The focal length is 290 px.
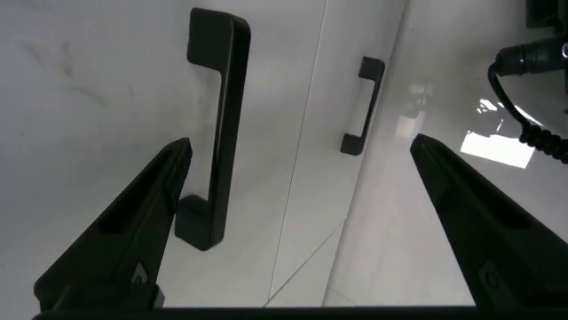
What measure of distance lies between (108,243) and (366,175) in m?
0.494

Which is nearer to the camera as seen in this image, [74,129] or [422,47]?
[74,129]

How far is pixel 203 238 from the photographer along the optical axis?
142 mm

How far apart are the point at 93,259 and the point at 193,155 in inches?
2.78

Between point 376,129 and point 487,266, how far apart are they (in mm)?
442

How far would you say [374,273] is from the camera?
1.850ft

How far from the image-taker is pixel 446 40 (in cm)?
42.8

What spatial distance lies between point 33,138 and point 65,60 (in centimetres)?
2.4

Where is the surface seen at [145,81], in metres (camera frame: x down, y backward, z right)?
(-0.030, -0.103, -0.050)

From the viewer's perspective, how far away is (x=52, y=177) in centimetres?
9.0

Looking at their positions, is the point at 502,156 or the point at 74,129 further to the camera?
the point at 502,156

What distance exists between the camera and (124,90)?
99mm

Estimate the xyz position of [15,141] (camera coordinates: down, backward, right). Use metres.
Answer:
(-0.006, -0.080, -0.075)

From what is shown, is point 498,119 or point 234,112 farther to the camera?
point 498,119

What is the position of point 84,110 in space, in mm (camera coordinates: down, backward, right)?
(-17, -91, -63)

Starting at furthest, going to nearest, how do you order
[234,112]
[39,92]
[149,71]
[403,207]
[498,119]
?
[403,207]
[498,119]
[234,112]
[149,71]
[39,92]

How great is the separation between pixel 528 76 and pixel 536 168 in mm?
126

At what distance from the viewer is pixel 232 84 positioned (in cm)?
11.7

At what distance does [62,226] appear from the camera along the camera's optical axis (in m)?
0.097

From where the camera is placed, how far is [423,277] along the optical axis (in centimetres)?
51.6

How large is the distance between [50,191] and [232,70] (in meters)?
0.074

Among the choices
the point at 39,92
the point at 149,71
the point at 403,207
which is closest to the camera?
the point at 39,92

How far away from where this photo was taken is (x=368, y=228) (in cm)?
54.9
